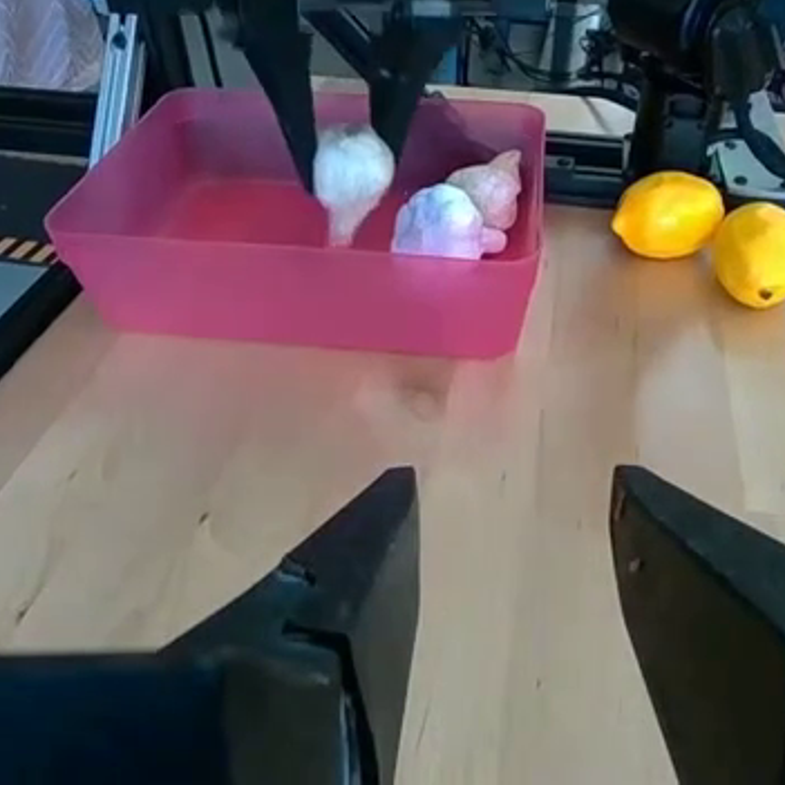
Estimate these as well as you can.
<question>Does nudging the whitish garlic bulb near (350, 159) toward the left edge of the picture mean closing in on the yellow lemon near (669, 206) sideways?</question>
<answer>no</answer>
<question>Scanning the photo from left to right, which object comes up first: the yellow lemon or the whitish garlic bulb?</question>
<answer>the whitish garlic bulb</answer>
